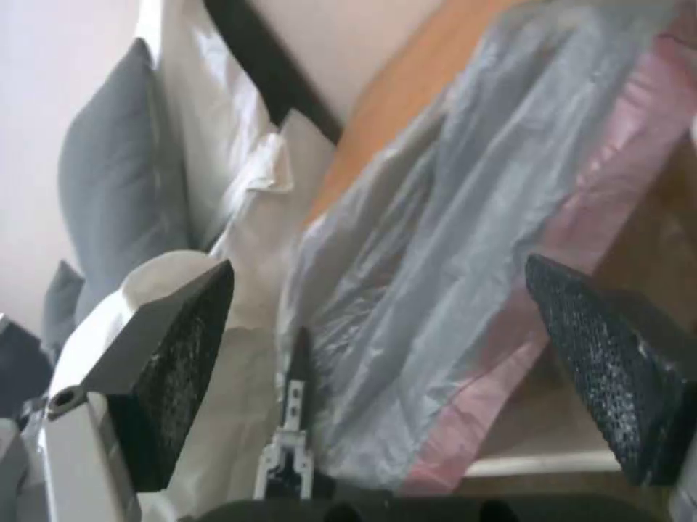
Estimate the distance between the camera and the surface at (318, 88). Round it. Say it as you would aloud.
Eighty centimetres
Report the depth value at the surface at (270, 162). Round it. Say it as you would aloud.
Sixty-five centimetres
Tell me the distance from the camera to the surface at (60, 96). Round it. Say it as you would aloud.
Ninety-one centimetres
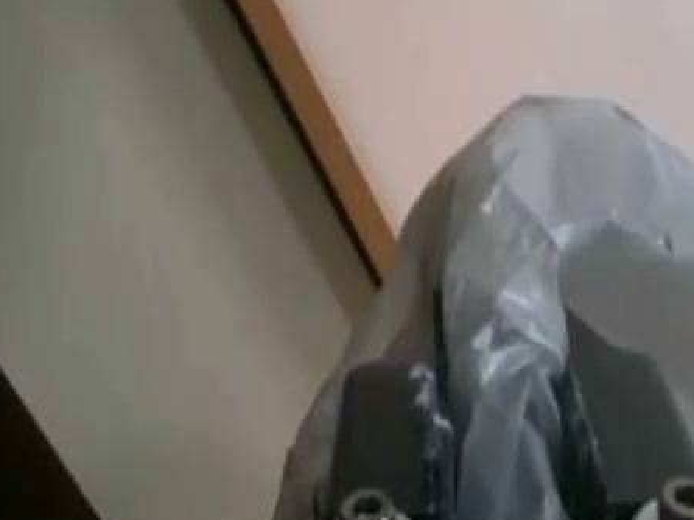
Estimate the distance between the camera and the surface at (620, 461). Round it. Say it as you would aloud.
Ten centimetres
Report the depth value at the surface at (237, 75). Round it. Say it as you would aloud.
Thirty-three centimetres
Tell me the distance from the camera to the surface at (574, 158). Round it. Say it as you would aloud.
Sixteen centimetres
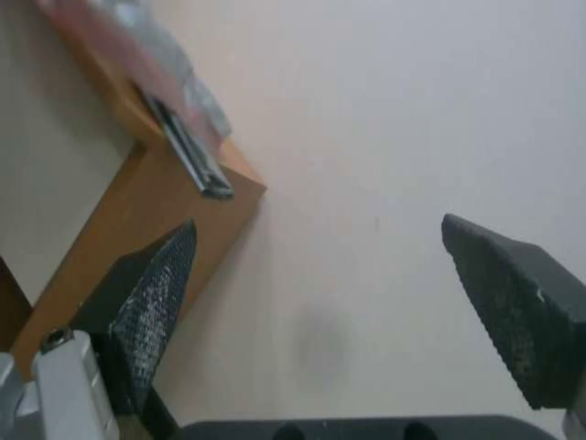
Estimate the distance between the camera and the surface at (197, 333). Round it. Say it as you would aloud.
Fifty-seven centimetres
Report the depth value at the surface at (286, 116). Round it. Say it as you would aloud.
Fifty-four centimetres
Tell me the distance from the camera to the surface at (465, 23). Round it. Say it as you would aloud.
Forty-seven centimetres
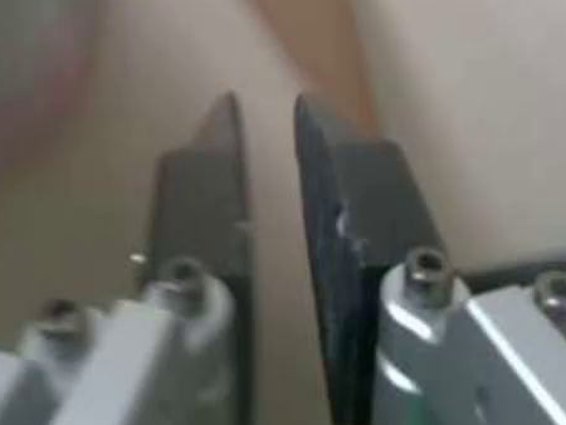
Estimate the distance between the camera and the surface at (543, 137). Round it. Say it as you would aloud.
Sixty-three centimetres
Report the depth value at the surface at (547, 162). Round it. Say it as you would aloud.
Sixty-four centimetres
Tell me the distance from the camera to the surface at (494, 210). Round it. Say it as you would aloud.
Sixty-seven centimetres
